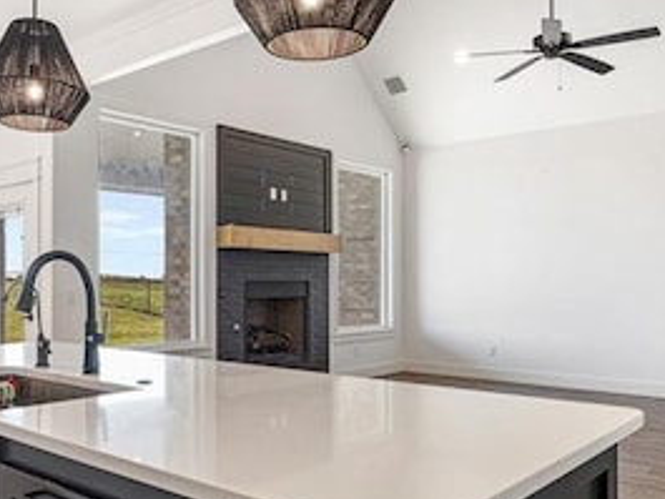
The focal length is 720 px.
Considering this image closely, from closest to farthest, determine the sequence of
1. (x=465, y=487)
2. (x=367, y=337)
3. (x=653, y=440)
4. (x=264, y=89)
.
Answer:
(x=465, y=487)
(x=653, y=440)
(x=264, y=89)
(x=367, y=337)

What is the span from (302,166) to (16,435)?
6162 mm

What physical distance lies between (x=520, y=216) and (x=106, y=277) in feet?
15.4

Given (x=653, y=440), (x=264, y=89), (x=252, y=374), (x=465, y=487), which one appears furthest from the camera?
(x=264, y=89)

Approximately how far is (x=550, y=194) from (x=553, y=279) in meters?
0.92

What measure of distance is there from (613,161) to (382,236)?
270 cm

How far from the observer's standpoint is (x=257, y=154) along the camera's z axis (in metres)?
6.86

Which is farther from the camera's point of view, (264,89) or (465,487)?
(264,89)

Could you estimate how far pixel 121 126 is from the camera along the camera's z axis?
572 cm

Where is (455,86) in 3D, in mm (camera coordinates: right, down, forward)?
(1270, -1711, 7836)

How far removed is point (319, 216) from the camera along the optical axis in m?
7.67

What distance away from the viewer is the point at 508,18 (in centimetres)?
674

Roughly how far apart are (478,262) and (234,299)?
326 centimetres

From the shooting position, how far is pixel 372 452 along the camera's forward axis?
1264 mm

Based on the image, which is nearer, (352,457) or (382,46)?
(352,457)

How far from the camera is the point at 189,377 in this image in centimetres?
216

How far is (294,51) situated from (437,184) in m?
7.02

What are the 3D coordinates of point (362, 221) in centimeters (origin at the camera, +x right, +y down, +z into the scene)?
(33, -31, 869)

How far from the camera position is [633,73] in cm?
700

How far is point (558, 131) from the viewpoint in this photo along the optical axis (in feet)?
26.0

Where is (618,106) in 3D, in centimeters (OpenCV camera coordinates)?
(279, -139, 741)

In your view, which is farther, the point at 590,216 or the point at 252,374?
the point at 590,216

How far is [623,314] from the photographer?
747cm
